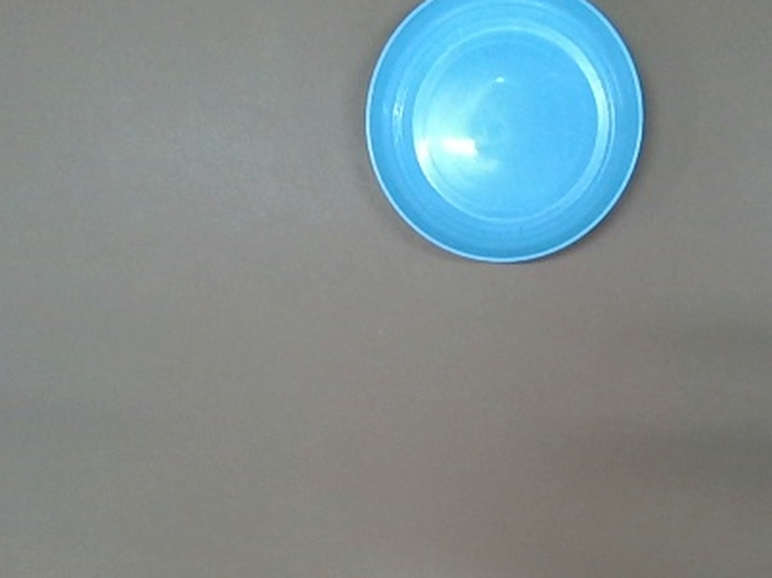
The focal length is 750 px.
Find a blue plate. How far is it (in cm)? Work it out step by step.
Position in the image: (504, 100)
Edges: (366, 118), (642, 118)
Size in the image = 642 - 366 = 276 px
Actual size ~ 19.8 cm
Depth = focal length * actual size / size in the image = 750 * 19.8 / 276 = 53.8 cm
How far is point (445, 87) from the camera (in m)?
0.549
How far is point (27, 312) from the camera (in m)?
0.608
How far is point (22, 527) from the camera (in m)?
0.645
